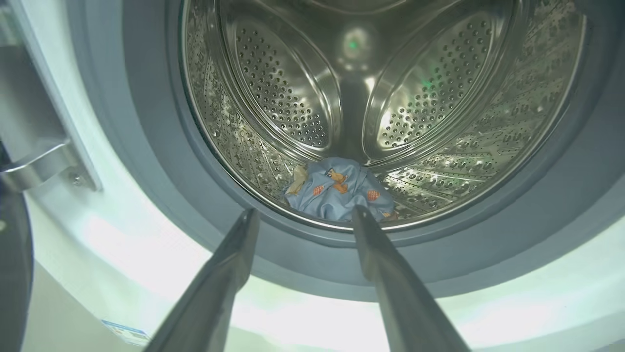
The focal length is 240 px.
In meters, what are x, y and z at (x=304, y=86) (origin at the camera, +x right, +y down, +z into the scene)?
(-0.009, -0.158, 0.448)

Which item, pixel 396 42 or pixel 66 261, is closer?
pixel 66 261

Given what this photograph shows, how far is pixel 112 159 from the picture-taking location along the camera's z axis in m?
0.140

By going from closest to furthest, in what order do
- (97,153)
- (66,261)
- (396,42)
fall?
(97,153) < (66,261) < (396,42)

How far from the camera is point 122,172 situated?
146 mm

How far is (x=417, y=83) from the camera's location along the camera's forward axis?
1.401 feet

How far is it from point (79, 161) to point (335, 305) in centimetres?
23.1

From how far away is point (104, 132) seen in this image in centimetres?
13.0

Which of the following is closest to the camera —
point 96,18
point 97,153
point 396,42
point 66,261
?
point 96,18

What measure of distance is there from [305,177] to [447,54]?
1.048 feet

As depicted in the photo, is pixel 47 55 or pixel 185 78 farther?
pixel 185 78

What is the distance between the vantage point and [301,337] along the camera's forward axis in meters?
0.262

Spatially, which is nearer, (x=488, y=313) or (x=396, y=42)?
(x=488, y=313)

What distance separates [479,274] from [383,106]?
0.330 metres

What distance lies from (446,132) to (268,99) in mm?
353

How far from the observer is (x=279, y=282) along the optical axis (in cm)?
21.1

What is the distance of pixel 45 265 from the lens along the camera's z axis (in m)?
0.195

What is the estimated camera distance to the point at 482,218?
0.219 meters

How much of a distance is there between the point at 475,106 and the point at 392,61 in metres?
0.175

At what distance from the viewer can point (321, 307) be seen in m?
0.231

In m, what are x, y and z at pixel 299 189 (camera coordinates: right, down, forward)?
(-0.015, 0.029, 0.360)

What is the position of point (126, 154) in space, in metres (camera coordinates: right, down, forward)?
(-0.107, -0.010, 0.138)

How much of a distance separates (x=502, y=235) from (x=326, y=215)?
190 mm
